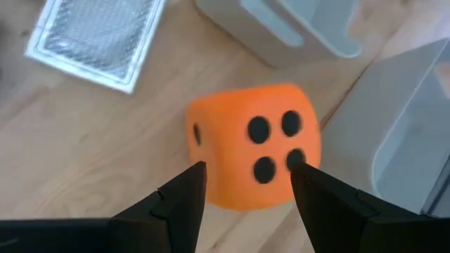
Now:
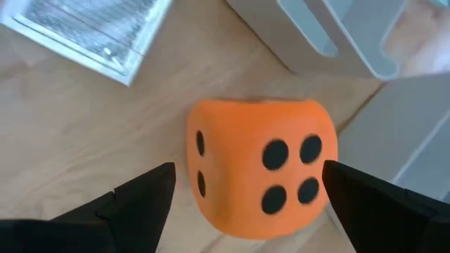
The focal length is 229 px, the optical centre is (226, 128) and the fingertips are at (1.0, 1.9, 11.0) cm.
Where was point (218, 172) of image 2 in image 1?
[213, 155]
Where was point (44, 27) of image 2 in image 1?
[60, 54]
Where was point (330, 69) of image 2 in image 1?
[301, 58]
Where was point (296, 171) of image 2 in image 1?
[280, 143]
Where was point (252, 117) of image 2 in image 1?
[235, 101]
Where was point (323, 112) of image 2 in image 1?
[298, 91]
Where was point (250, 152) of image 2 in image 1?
[237, 130]
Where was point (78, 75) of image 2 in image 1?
[89, 92]
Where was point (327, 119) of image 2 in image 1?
[302, 96]
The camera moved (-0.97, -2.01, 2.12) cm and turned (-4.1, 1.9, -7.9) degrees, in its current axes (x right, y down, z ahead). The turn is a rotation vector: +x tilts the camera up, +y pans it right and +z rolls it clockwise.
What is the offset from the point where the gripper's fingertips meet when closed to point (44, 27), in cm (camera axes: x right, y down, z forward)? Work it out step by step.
Same point in image 1: (60, 54)
Lens distortion: small
Without the rotation = (60, 54) rotated by (4.1, -1.9, 7.9) degrees = (57, 9)
Disparity in y = 9 - 27 = -18 px
Pixels from centre = 9 - 128 = -119 px
Depth = (focal length * move down - pixels from centre * move ahead) / disparity = (229 * (-2.01) - (-119) * 2.12) / (-18) = (-460.29 - (-252.28)) / (-18) = -208.01 / (-18) = 11.6 cm
Right of the camera: about -9.4 cm
Down from the camera: about -5.2 cm
From the fingertips = (right, down, depth) - fingertips = (-9.4, -5.2, 11.6) - (1.0, 1.9, 11.0) = (-10.4, -7.1, 0.6) cm
If I closed now, would that point be between the fingertips? no
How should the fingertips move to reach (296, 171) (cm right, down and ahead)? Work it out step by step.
Same point in image 1: (280, 143)
Lens distortion: small
Without the rotation = (280, 143) rotated by (4.1, -1.9, 7.9) degrees = (270, 133)
Disparity in y = 133 - 171 = -38 px
Pixels from centre = 133 - 128 = 5 px
Depth = (focal length * move down - pixels from centre * move ahead) / disparity = (229 * (-2.01) - 5 * 2.12) / (-38) = (-460.29 - 10.6) / (-38) = -470.89 / (-38) = 12.4 cm
Right of the camera = (x - centre x) * depth / focal length = (296 - 226) * 12.4 / 229 = 3.8 cm
Down from the camera = (y - centre y) * depth / focal length = (171 - 128) * 12.4 / 229 = 2.3 cm
From the fingertips = (right, down, depth) - fingertips = (3.8, 2.3, 12.4) - (1.0, 1.9, 11.0) = (2.8, 0.4, 1.4) cm
If I closed now, would that point be between the fingertips? maybe
